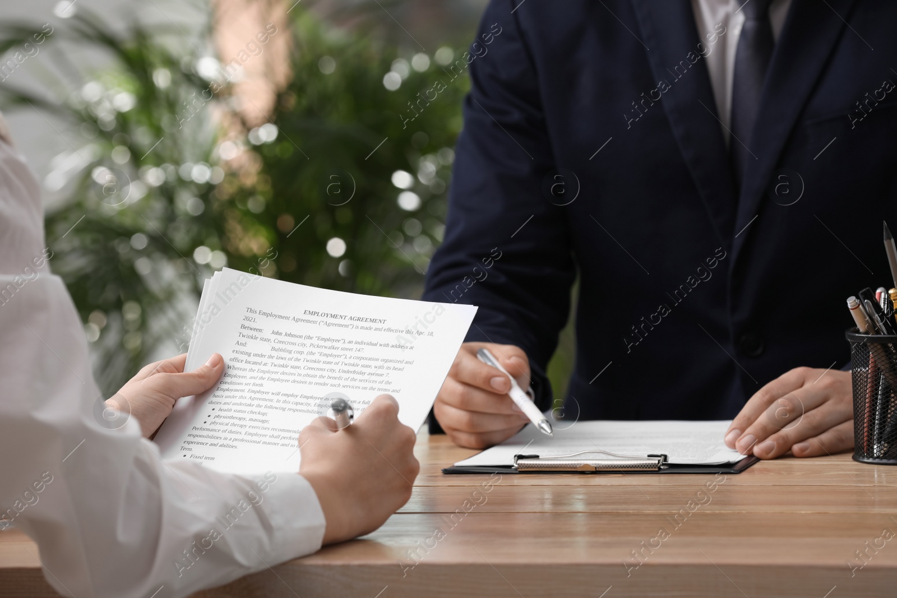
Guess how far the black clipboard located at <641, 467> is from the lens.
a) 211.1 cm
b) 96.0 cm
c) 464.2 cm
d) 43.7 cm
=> b) 96.0 cm
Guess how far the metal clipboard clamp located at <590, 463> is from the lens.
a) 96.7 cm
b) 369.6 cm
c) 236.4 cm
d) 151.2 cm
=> a) 96.7 cm
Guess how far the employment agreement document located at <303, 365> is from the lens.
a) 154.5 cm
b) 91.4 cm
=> b) 91.4 cm
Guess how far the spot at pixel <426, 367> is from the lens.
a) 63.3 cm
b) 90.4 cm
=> b) 90.4 cm
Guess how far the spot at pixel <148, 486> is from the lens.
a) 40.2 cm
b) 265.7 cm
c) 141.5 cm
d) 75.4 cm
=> d) 75.4 cm
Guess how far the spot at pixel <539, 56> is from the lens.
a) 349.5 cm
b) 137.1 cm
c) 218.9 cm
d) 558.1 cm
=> b) 137.1 cm
